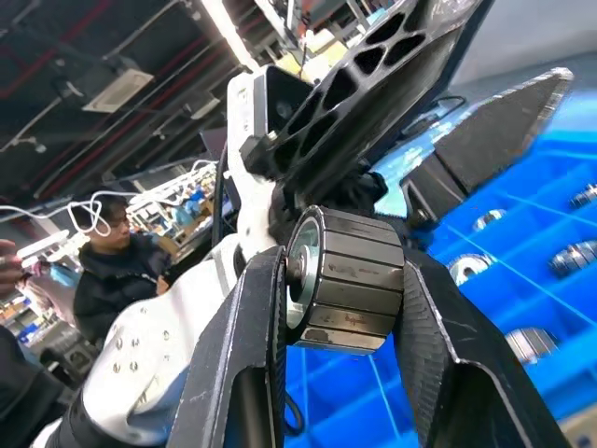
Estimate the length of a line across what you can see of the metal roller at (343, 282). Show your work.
Real size ≈ 3.3 cm
Edge pixels: (334, 349), (353, 214)
Size in the image = √((353 − 334)² + (349 − 214)²) = 136 px
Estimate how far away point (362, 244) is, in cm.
8.6
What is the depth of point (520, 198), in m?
0.304
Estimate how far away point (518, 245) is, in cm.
26.5
